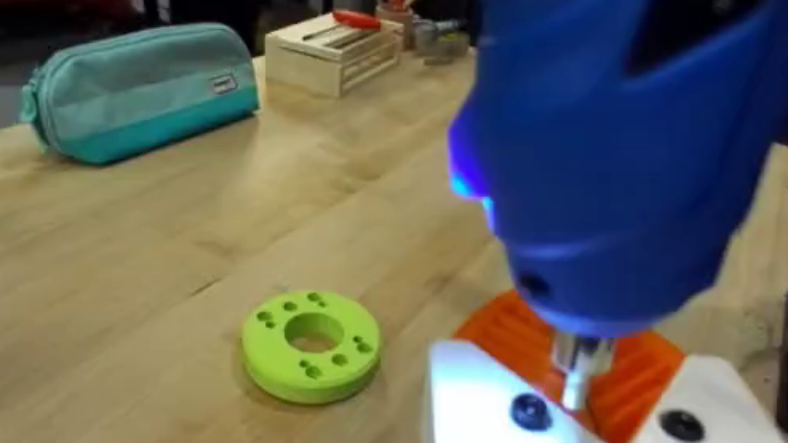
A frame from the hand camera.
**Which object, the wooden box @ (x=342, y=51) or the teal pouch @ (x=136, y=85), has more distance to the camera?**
The wooden box.

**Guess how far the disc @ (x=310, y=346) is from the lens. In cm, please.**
~37.9 centimetres.

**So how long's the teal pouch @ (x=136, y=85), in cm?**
~22.2 centimetres.

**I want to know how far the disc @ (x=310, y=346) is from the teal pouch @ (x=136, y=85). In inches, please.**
~12.8 inches.

